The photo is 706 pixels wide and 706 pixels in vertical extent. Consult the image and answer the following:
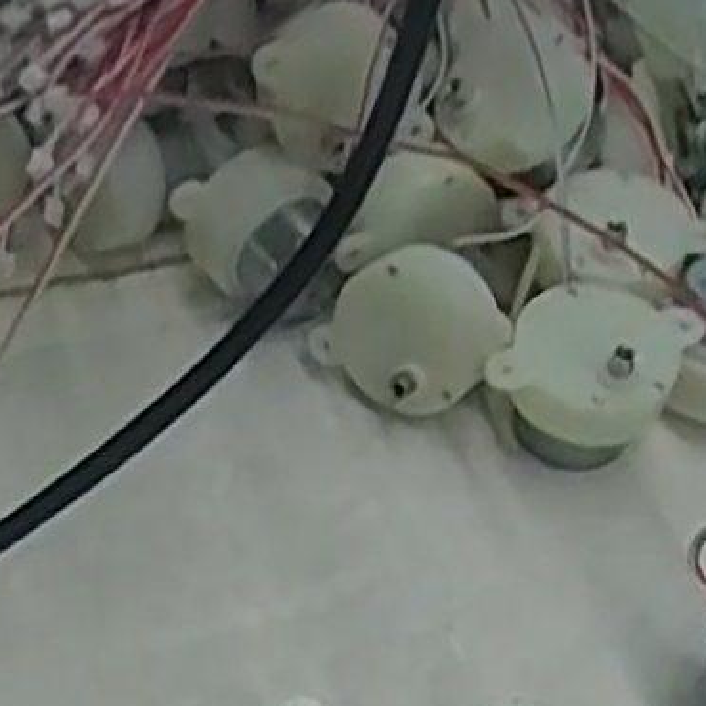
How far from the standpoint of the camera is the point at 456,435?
0.297m

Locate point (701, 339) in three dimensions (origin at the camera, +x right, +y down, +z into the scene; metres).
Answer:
(0.068, -0.002, 0.288)

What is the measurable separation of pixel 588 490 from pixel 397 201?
0.071 metres

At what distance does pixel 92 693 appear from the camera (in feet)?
0.809

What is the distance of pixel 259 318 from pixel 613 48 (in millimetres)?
124

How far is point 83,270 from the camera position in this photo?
31.8 centimetres

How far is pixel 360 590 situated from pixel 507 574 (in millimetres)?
29

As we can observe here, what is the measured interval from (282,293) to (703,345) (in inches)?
3.65

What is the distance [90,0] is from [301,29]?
0.148 feet

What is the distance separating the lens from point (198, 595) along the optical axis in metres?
0.267

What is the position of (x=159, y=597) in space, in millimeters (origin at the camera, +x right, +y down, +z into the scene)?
(-36, 46, 266)

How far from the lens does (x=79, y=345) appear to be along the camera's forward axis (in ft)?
1.018

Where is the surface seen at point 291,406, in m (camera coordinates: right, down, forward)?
(-0.013, 0.011, 0.300)

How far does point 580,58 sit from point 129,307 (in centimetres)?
10.9

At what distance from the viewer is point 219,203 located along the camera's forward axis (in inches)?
11.89

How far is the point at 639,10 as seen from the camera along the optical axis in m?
0.315

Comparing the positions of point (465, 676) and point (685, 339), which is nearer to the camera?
point (465, 676)

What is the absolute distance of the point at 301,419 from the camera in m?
0.297

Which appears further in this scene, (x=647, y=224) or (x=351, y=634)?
(x=647, y=224)

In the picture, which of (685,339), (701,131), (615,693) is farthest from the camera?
(701,131)

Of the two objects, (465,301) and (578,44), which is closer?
(465,301)

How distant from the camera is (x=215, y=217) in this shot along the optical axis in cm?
30.3

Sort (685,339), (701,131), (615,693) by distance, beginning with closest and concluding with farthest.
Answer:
(615,693)
(685,339)
(701,131)
